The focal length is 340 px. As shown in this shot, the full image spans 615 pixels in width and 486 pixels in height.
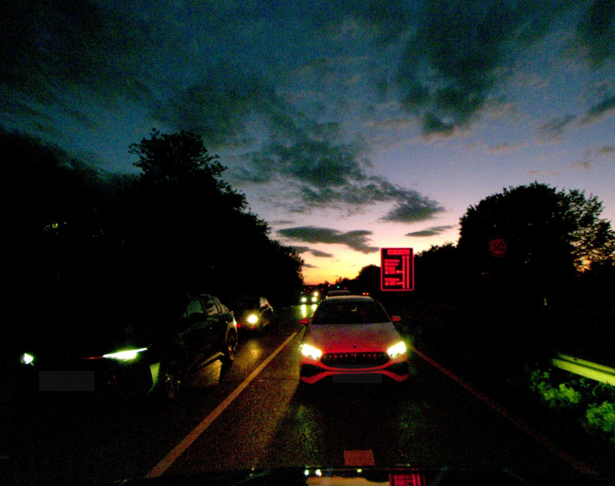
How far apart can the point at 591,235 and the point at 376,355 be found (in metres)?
32.8

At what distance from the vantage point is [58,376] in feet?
13.4

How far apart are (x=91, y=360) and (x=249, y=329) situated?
823 centimetres

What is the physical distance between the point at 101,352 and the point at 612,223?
3802cm

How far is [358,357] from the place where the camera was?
4763 millimetres

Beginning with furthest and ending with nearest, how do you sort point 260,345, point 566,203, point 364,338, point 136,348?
point 566,203, point 260,345, point 364,338, point 136,348

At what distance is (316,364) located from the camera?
4890mm

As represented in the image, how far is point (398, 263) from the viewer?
25.8 meters

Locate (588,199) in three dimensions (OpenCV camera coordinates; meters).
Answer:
(24.31, -3.83, 28.88)

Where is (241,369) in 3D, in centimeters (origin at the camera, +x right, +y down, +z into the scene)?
(-147, 279, 740)

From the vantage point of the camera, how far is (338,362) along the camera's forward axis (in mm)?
4711

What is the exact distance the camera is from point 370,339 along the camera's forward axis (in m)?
5.40

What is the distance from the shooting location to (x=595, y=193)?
28042mm

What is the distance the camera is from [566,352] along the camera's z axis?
14.7ft

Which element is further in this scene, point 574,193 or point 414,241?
point 574,193

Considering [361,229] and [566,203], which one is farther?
[566,203]

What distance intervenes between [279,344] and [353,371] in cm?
660

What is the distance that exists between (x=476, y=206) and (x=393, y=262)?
17518mm

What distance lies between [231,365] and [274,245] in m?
56.5

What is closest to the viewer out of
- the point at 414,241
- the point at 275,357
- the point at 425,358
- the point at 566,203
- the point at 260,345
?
the point at 425,358

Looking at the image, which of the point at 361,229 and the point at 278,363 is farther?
the point at 361,229

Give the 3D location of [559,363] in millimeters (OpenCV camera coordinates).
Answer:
(3286, 1542, 4071)

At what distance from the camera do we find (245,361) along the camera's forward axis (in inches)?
331
